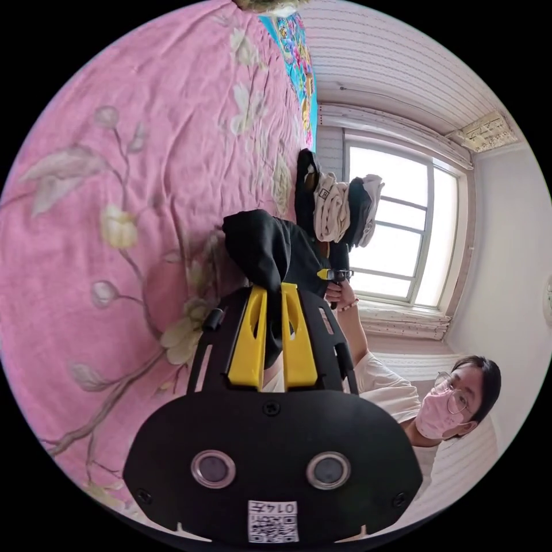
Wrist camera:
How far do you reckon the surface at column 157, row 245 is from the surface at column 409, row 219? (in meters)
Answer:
Approximately 2.78 metres.
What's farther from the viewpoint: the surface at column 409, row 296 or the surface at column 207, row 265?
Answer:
That would be the surface at column 409, row 296.
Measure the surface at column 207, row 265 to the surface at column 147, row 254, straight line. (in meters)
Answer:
My estimate is 0.08 metres.
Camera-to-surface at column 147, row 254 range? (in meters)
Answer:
Roughly 0.10 metres from the viewpoint.
